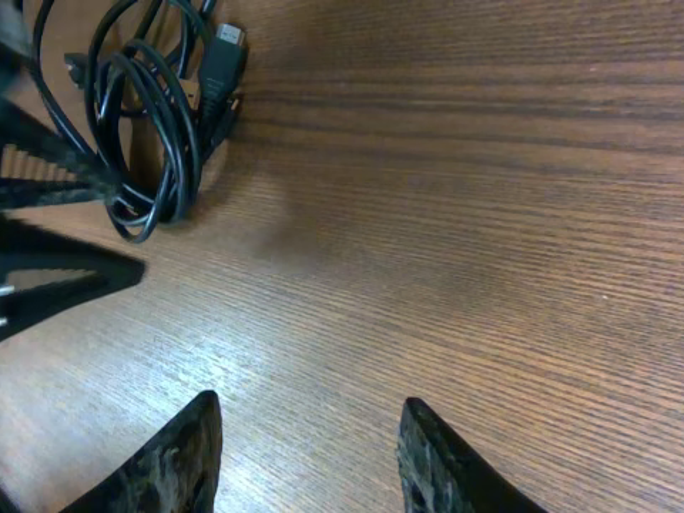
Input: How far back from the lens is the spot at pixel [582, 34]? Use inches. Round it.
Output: Approx. 6 in.
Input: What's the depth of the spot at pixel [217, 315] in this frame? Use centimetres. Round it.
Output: Approx. 25 cm.
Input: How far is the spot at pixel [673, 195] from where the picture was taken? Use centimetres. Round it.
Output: Approx. 14 cm.
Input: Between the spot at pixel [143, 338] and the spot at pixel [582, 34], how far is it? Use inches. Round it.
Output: Approx. 11 in.
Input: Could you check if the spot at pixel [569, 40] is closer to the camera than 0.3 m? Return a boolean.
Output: True
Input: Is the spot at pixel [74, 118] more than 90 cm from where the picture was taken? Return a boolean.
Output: False
